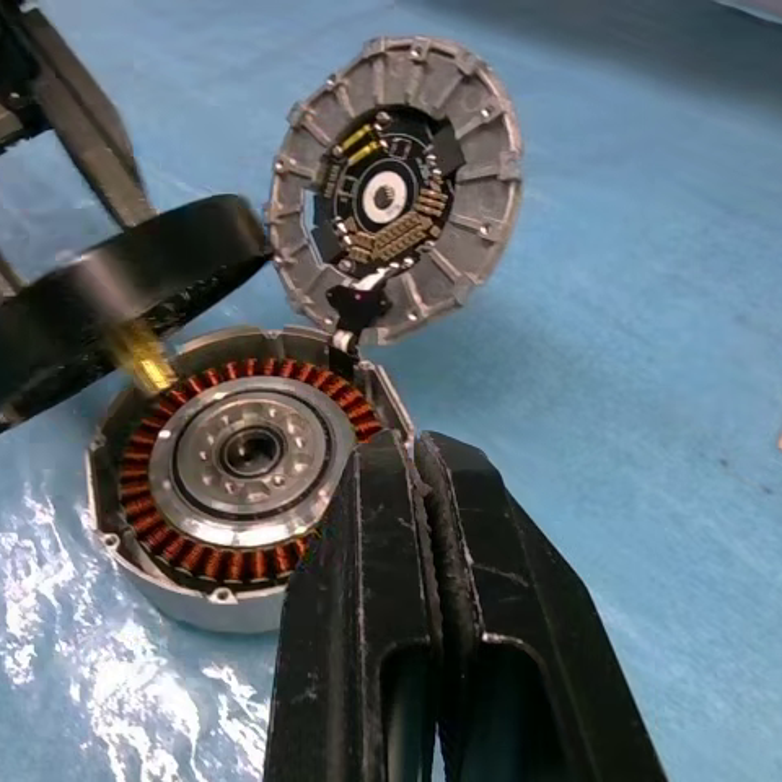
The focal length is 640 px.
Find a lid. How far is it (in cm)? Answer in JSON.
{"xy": [398, 183], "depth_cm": 19.6}
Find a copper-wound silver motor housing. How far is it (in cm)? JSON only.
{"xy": [232, 476], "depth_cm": 17.3}
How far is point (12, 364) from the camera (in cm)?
12.7
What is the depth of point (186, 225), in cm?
13.5
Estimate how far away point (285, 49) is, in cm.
41.2
